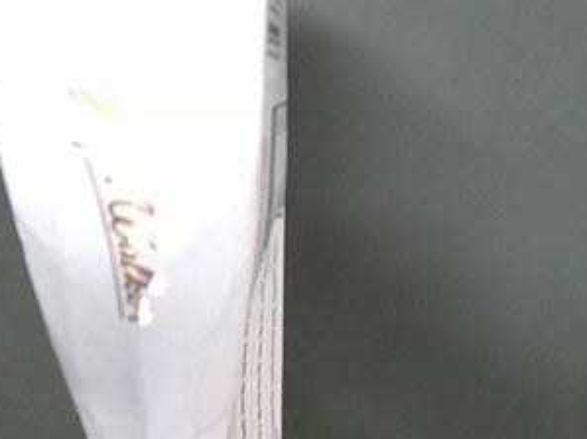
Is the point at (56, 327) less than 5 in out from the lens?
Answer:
yes
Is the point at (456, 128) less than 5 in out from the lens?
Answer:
no
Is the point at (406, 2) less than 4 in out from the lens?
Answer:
no
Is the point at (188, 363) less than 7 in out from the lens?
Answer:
yes
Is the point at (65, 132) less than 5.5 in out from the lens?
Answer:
yes
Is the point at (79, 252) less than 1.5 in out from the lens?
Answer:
no
